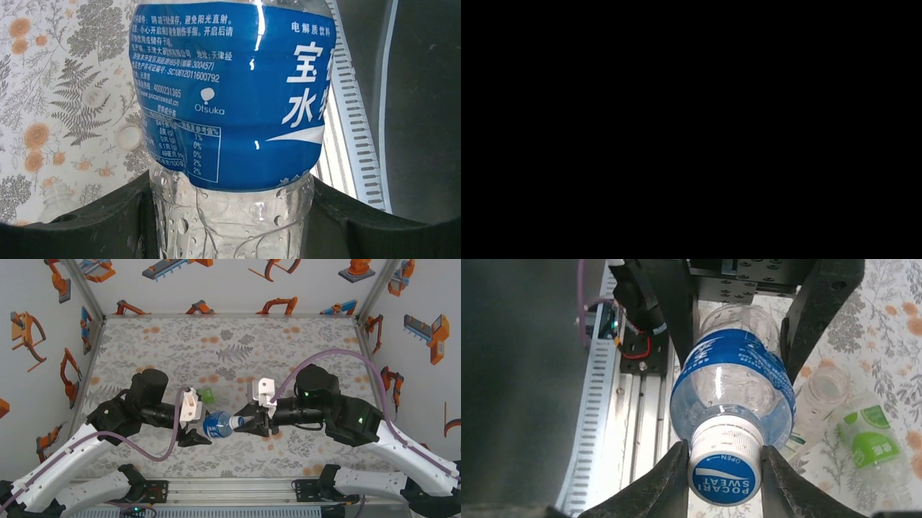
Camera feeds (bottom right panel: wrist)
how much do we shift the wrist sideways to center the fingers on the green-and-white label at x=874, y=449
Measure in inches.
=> To line the gripper up with the green-and-white label at x=874, y=449, it needs to move 8 in to the right.
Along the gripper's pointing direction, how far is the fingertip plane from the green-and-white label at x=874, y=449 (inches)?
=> The green-and-white label at x=874, y=449 lies ahead of the gripper tips, along the gripper axis, by 7 in.
